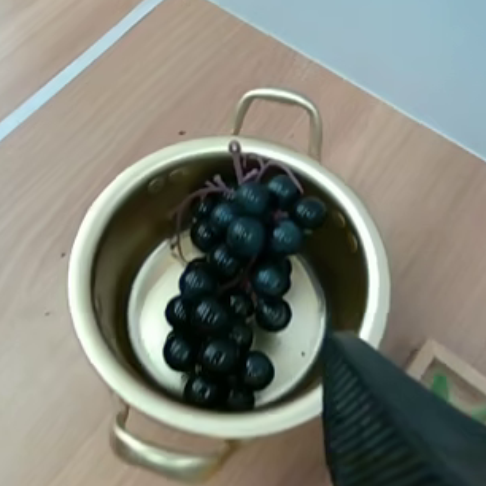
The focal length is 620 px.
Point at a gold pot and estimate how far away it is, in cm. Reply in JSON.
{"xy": [119, 293], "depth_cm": 36.5}
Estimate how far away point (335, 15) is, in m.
0.433
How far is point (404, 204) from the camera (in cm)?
42.0
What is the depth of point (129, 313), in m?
0.373
